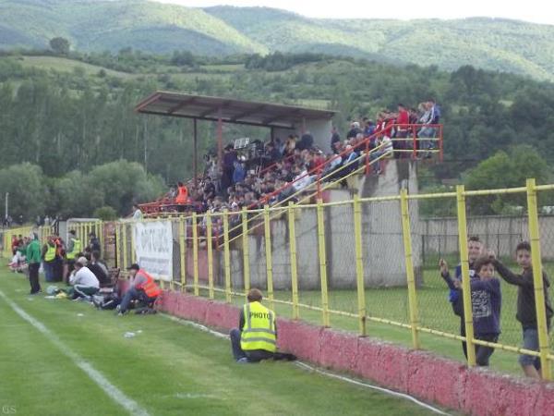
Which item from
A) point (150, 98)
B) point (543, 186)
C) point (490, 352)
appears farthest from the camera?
point (150, 98)

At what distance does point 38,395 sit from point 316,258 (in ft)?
39.8

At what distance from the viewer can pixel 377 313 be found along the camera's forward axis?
537 inches

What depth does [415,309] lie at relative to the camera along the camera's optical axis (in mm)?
11719

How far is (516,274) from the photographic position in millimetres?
9781

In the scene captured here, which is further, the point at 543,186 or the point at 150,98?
the point at 150,98

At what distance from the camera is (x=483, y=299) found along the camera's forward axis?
10664mm

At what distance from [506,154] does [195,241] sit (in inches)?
2143

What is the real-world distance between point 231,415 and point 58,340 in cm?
793

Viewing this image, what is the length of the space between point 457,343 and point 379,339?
2937 mm

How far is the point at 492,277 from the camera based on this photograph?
35.3ft

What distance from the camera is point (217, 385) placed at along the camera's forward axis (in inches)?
507

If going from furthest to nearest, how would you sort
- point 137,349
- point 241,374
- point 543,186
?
point 137,349, point 241,374, point 543,186

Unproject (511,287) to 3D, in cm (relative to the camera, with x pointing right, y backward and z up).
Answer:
(255, -1156, -87)

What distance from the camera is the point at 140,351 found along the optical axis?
646 inches

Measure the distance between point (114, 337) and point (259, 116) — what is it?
22245mm

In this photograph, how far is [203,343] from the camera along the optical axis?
17672 mm

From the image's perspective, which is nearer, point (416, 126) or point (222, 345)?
point (222, 345)

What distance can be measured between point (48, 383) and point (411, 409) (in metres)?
4.73

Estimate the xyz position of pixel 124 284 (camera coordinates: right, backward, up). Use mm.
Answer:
(-4062, -28219, -2025)

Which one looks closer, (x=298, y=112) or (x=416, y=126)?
(x=416, y=126)

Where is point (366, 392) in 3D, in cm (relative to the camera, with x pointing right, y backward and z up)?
(101, -1204, -209)

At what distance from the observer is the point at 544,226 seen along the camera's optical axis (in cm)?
902
